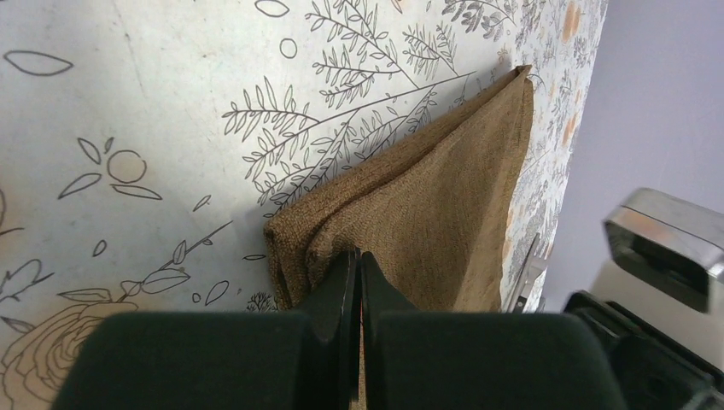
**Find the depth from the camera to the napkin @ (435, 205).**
19.7 centimeters

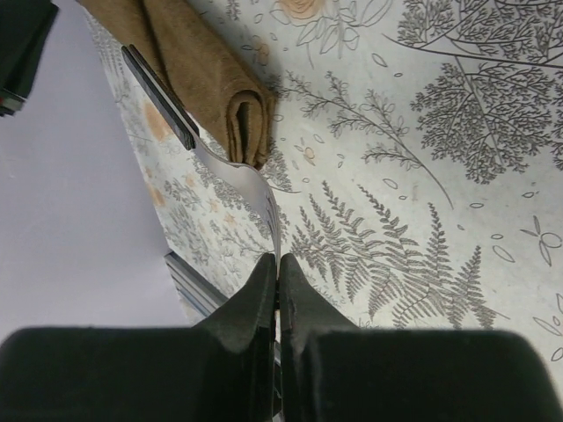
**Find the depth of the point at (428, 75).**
15.2 centimeters

